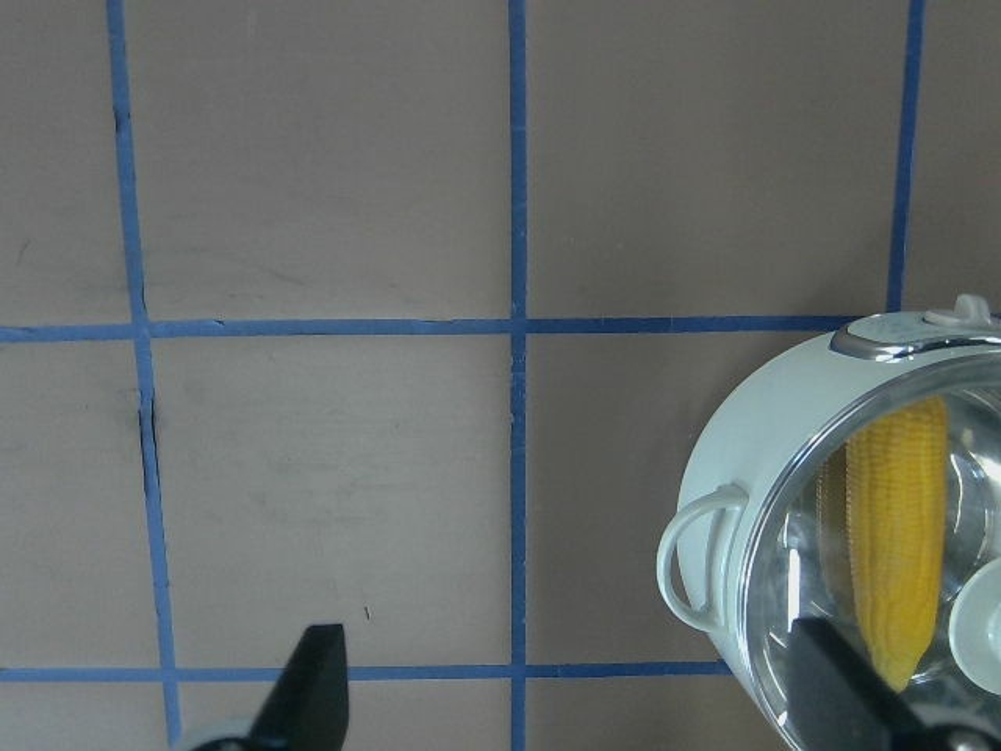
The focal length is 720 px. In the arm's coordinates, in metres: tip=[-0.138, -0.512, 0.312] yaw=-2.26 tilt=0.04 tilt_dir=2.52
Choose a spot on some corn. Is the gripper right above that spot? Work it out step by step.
Corn: pixel (900, 534)
Going straight down, the gripper lands at: (522, 398)
Gap right in the image: about 0.200 m
Gap up in the image: about -0.060 m
Image right, in the arm's axes = (cos(yaw), sin(yaw)) = (cos(-2.26), sin(-2.26)) = (-0.636, -0.772)
Image up, in the arm's axes = (-sin(yaw), cos(yaw)) = (0.772, -0.636)
Move = gap right * image right + gap up * image up = 0.200 * (-0.636, -0.772) + (-0.060) * (0.772, -0.636) = (-0.174, -0.116) m
Goal = tip + move = (-0.138, -0.512) + (-0.174, -0.116) = (-0.312, -0.628) m
Distance to move = sqrt((-0.174)^2 + (-0.116)^2) = 0.209 m
Lined up (within 0.02 m)? 0.209 >= 0.02, so no
